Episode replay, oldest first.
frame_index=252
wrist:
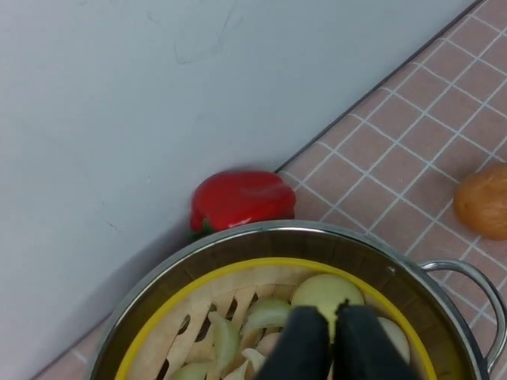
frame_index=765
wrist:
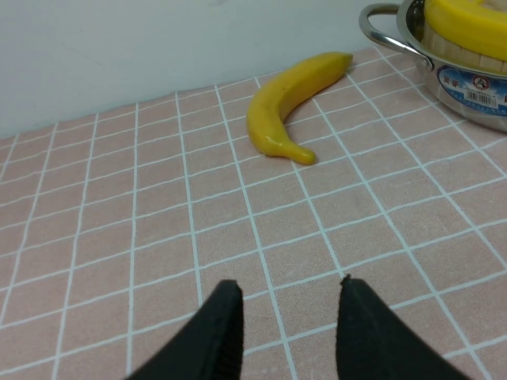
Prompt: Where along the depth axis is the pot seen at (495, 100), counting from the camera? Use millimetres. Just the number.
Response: 340

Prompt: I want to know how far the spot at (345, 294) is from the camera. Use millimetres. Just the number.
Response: 105

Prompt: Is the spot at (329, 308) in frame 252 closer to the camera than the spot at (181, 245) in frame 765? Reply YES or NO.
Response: NO.

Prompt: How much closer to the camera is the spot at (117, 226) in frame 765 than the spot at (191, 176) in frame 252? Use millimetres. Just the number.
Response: 96

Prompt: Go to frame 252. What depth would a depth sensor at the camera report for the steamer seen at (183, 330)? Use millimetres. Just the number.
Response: 474

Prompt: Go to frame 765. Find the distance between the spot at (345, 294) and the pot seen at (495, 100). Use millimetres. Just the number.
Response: 295

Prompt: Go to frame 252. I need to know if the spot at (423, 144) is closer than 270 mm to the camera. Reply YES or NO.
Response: NO.

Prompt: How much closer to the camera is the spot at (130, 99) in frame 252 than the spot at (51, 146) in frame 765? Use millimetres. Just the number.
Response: 131

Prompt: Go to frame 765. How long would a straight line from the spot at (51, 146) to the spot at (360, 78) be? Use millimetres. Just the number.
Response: 333

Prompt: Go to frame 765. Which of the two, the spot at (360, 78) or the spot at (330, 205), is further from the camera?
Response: spot at (360, 78)

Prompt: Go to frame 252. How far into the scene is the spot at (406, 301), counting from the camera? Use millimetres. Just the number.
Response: 486

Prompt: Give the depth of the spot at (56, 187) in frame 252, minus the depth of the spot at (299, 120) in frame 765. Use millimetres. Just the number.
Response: -66

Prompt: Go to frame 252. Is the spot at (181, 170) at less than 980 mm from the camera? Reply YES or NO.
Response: YES.

